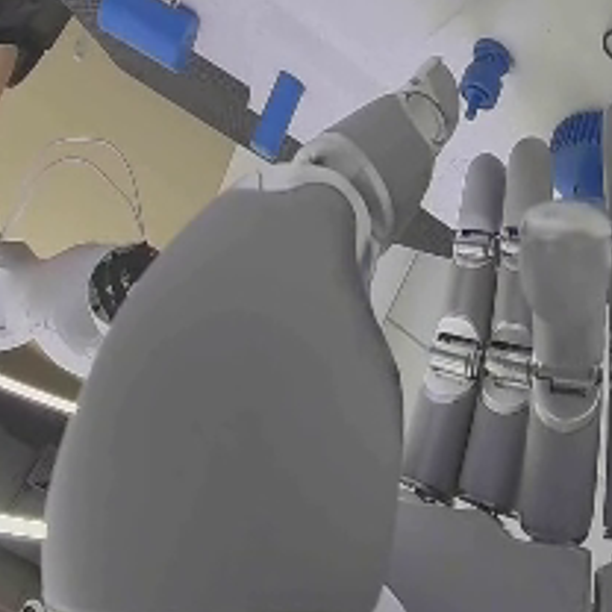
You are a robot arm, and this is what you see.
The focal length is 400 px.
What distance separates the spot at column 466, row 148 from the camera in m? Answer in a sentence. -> The spot at column 466, row 148 is at a depth of 0.179 m.
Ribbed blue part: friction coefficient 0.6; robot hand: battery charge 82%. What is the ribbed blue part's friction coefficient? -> It is 0.6.
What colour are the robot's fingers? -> The robot's fingers are grey.
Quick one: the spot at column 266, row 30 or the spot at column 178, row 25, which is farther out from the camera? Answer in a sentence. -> Of the spot at column 178, row 25 and the spot at column 266, row 30, the one farther from the camera is the spot at column 178, row 25.
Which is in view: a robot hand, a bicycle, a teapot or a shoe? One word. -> Hand
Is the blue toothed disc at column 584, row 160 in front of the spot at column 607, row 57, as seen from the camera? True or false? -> false
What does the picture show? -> A grey robotic hand is seen up close over a pale surface with several blue objects on it.
